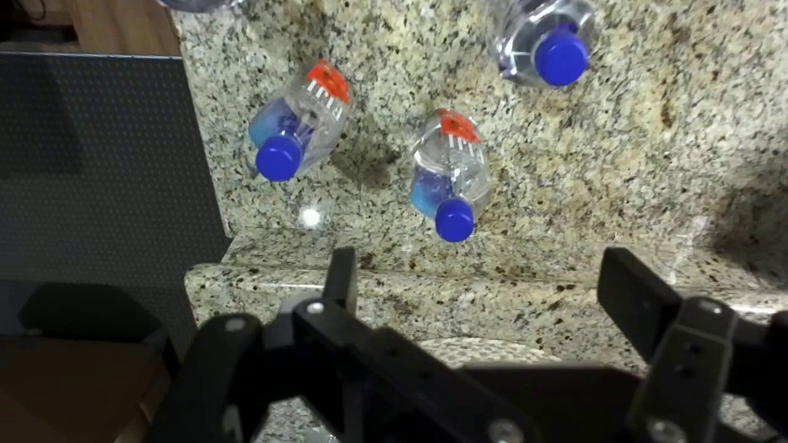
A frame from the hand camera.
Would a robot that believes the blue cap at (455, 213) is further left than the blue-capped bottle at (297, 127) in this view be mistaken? yes
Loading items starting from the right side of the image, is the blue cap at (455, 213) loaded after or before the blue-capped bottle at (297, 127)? before
